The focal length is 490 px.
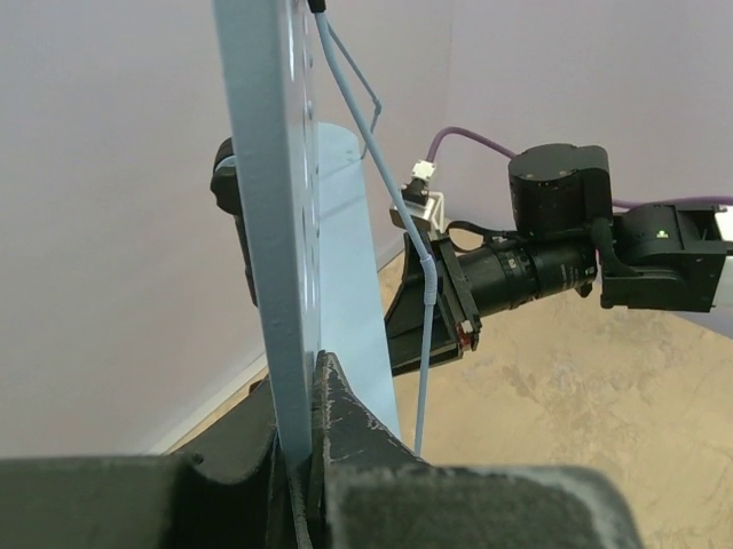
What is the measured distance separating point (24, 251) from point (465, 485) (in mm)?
545

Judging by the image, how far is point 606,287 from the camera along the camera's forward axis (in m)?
0.39

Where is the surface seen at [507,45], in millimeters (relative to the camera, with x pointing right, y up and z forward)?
(232, 379, 826)

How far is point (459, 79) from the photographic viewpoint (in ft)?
3.00

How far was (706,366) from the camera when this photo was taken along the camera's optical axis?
77.6cm

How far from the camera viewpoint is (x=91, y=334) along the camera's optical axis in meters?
0.55

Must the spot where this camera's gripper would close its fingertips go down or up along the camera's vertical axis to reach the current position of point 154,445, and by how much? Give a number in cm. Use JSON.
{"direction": "down", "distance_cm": 22.2}

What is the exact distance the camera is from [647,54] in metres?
0.71

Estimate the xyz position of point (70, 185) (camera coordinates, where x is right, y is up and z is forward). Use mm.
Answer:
(-293, 88, 467)

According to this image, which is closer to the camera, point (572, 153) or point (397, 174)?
point (572, 153)

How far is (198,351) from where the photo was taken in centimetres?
69.9

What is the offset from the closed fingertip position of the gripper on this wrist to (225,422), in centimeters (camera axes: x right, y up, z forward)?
(-0.9, -0.1, -6.0)

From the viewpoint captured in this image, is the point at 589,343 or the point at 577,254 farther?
the point at 589,343

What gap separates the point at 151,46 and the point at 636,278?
48.3 cm

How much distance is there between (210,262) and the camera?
2.137 feet

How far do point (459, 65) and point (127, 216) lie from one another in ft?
2.13

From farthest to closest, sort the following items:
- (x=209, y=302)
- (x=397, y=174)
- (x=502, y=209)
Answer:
(x=502, y=209)
(x=397, y=174)
(x=209, y=302)

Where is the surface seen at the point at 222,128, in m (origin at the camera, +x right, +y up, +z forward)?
(-0.173, 0.175, 0.581)

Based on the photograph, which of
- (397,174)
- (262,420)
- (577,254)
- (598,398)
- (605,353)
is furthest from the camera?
(397,174)

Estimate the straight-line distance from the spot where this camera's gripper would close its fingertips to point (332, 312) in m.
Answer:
0.12

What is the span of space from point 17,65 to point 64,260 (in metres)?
0.19

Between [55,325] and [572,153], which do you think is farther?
[55,325]

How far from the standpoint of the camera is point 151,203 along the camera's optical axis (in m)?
0.55

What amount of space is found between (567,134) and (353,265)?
683mm

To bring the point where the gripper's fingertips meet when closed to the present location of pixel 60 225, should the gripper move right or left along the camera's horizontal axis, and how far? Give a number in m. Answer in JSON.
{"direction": "left", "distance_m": 0.291}

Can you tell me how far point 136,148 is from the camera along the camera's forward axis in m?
0.51

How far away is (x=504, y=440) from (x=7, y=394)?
61.1cm
